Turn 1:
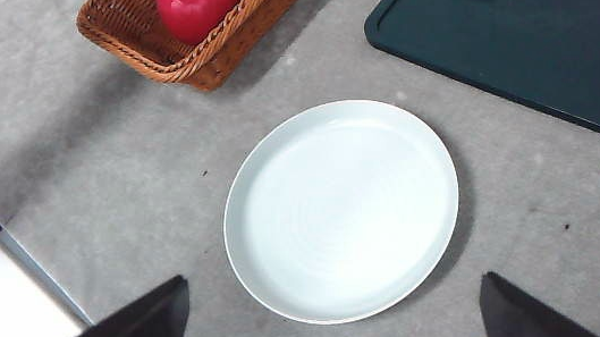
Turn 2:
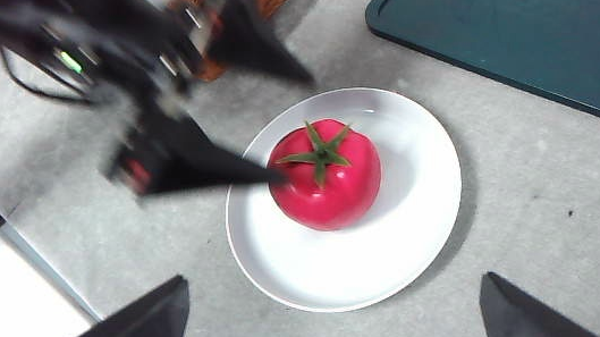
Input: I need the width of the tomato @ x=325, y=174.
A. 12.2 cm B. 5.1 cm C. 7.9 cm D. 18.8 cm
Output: C. 7.9 cm
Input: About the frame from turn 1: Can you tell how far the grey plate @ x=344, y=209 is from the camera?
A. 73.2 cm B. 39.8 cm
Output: B. 39.8 cm
